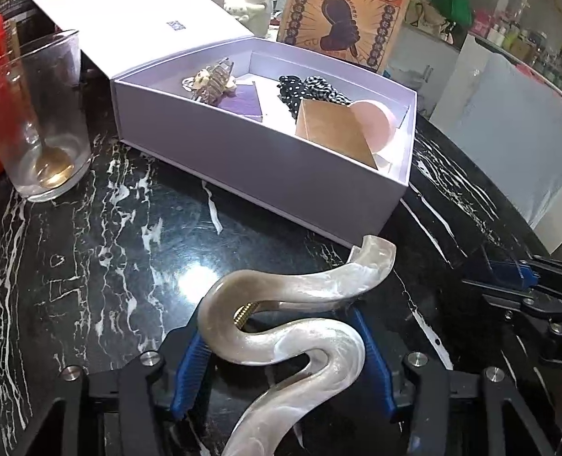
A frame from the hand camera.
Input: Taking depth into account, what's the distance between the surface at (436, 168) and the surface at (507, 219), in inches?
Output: 4.3
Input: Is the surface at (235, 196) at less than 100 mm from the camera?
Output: no
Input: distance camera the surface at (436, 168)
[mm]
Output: 276
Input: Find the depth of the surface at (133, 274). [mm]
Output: 137
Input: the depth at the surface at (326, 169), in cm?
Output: 14.7
